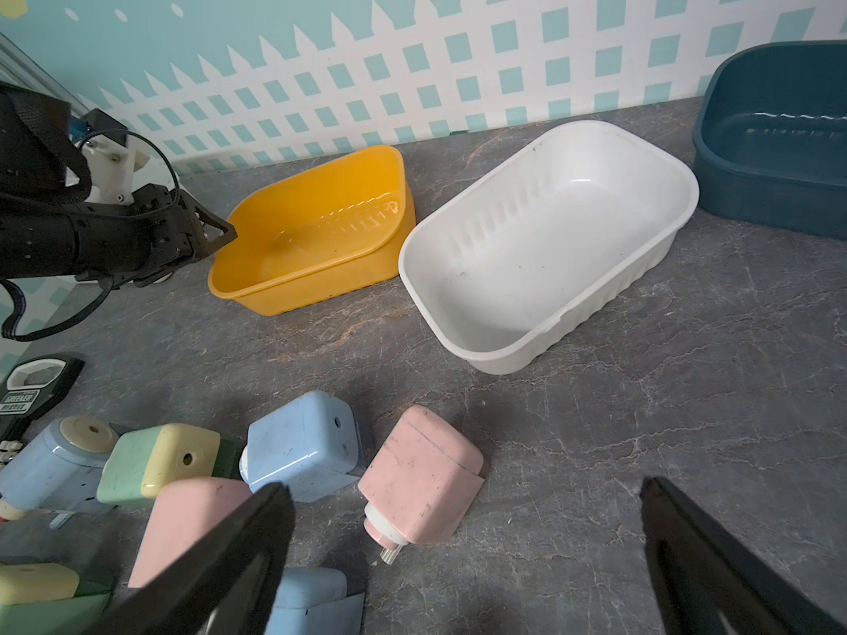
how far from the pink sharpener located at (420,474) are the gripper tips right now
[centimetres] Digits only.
13.7
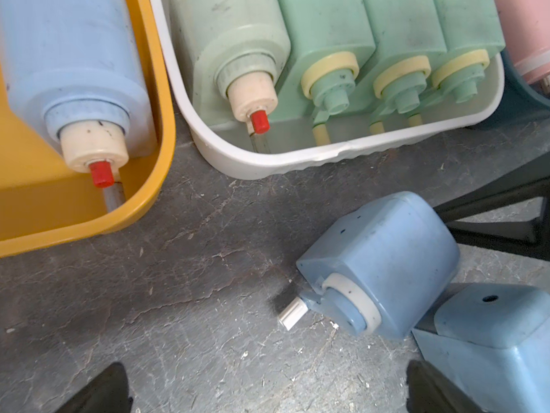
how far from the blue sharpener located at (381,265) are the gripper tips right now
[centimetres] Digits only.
8.4
